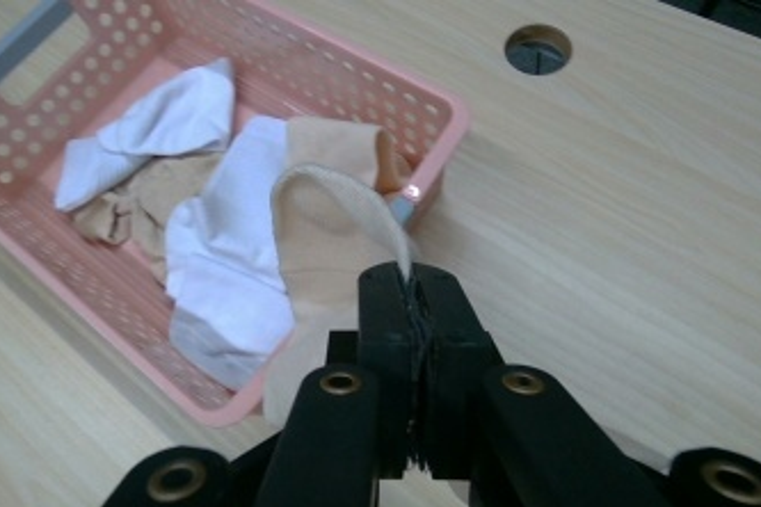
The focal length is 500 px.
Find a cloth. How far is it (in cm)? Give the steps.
Location: (177, 122)
Edges: (62, 167), (234, 98)
Span in pixels = sqrt((234 - 62)^2 + (167 - 98)^2) = 185 px
Real span: about 13.9 cm
Depth = focal length * real span / span in pixels = 500 * 13.9 / 185 = 37.6 cm
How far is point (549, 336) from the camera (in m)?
0.300
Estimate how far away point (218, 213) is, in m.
0.322
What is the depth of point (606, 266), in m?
0.310
